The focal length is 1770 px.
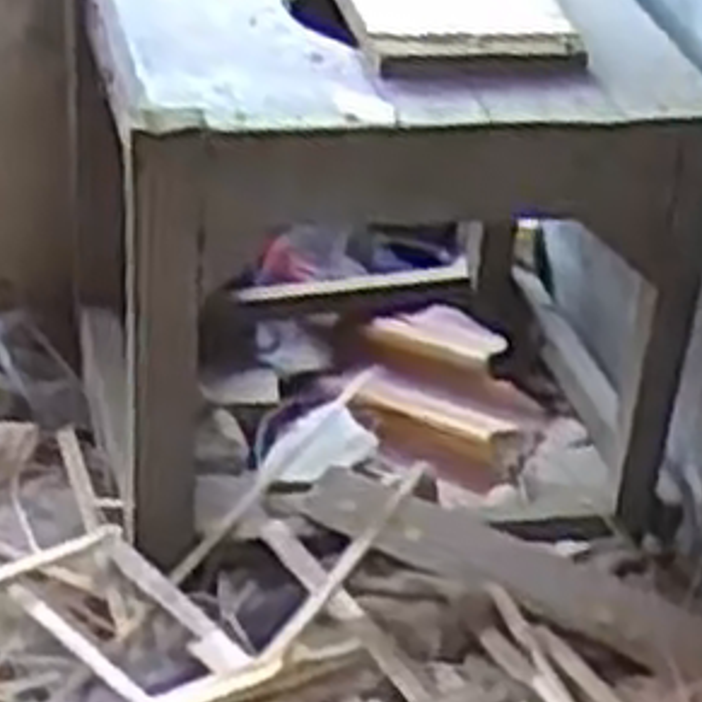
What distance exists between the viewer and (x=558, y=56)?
1.296 m

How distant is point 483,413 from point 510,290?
4.65 inches

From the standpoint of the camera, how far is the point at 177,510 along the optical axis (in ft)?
4.608

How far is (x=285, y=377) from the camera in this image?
1713 millimetres

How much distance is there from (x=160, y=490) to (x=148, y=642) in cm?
15.6

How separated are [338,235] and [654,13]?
43.6 centimetres

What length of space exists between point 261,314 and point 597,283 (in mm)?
317

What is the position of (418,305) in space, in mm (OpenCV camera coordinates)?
(66, -44, 1711)

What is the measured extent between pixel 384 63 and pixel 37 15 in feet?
1.301

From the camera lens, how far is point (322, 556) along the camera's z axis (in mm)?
1404

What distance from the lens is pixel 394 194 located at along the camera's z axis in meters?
1.275

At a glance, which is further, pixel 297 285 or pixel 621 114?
pixel 297 285

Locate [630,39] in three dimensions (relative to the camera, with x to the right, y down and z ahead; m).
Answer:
(0.210, -0.234, 1.330)

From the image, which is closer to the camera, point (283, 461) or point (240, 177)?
point (240, 177)

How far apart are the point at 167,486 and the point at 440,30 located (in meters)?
0.413

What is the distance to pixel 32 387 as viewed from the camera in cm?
162.3

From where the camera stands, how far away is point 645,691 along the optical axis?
1.265 meters

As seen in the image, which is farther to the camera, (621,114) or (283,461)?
(283,461)

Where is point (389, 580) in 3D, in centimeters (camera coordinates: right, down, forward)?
(3.0, 17.7, 136.2)

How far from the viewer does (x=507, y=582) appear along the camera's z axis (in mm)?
1388

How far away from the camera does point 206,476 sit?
5.044 feet
